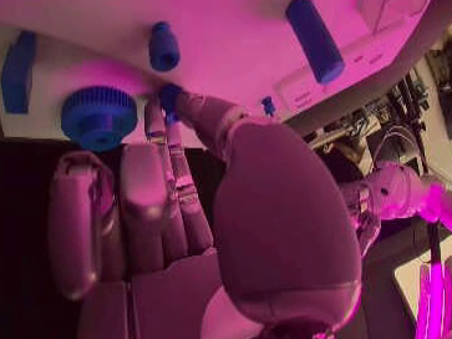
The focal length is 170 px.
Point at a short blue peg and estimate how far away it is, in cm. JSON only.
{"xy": [162, 46], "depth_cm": 5.9}
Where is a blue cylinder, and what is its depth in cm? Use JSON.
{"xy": [316, 38], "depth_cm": 6.4}
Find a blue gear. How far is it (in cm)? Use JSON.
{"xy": [98, 117], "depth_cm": 9.9}
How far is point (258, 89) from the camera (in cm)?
17.0
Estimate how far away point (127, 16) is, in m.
0.05
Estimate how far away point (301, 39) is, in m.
0.07
